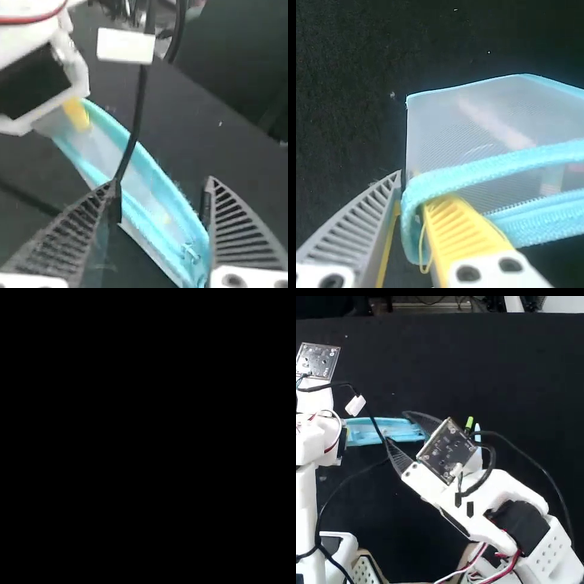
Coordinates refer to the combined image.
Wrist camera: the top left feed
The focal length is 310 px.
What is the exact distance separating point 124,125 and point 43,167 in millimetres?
133

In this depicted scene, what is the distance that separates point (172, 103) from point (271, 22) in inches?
13.32

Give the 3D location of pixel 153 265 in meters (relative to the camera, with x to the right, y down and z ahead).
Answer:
(0.010, 0.128, 0.328)

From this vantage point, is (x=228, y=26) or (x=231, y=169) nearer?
(x=231, y=169)

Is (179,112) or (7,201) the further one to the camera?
(179,112)

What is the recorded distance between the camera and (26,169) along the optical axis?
0.378 meters

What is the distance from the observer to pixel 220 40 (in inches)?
30.15

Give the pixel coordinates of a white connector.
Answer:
(125, 46)

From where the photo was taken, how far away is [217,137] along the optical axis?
47.7 cm

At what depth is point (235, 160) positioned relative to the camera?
0.453m

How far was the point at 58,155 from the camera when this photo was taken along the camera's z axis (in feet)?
1.312

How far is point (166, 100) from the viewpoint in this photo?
51.7 cm

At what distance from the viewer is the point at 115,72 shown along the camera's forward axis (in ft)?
1.776

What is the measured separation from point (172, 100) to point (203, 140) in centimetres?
9.7

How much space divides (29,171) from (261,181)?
0.310m

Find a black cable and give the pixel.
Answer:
(136, 122)

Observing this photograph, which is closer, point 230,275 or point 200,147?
point 230,275

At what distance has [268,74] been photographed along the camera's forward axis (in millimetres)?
727

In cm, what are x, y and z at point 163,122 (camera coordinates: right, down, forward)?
(3.0, -3.4, 47.8)
